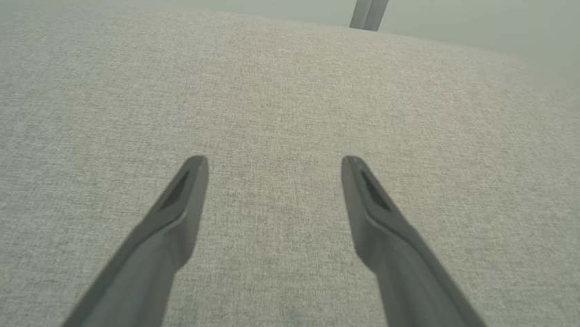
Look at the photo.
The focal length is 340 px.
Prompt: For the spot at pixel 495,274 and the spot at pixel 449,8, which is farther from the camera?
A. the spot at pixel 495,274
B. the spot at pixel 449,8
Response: B.

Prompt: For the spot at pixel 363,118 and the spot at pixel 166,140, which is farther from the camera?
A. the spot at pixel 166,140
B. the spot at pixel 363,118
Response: B.

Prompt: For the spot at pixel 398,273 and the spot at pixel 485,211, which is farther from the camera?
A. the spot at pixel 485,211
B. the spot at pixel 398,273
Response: A.

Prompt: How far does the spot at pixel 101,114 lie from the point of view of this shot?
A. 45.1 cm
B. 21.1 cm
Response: B.

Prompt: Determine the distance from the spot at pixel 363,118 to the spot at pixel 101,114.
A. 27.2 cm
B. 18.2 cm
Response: B.

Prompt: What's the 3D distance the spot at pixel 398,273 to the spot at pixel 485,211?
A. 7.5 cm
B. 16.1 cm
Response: B.

